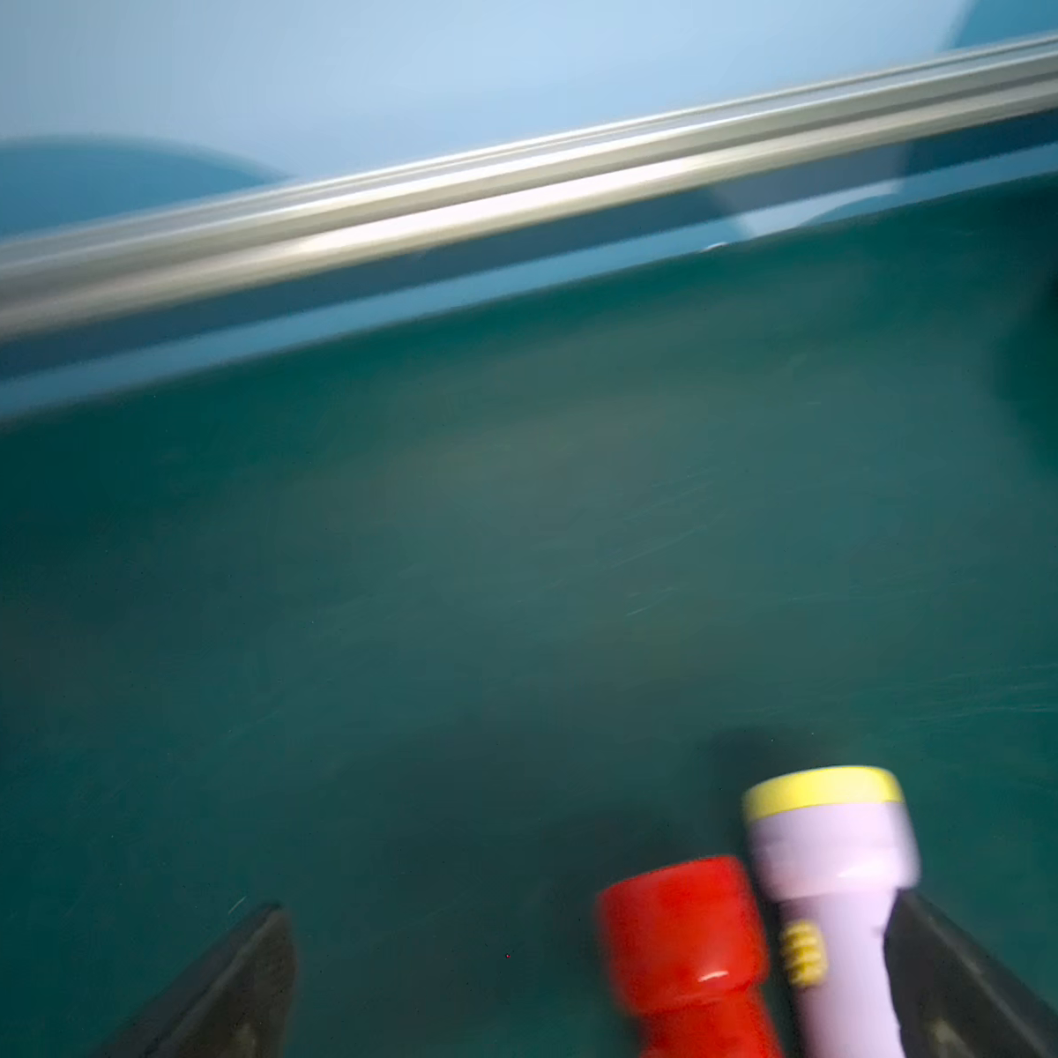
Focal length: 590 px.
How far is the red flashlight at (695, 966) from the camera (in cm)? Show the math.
Physical size ≈ 4.3 cm
Endpoints: (611, 981), (766, 954)
Size in pixels = √((766 − 611)² + (981 − 954)²) = 157 px
Depth = focal length × physical size ÷ size in pixels = 590 × 4.3 ÷ 157 = 16.2 cm
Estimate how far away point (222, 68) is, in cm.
28.4
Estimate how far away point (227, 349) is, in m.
0.371
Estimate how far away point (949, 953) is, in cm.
7.6
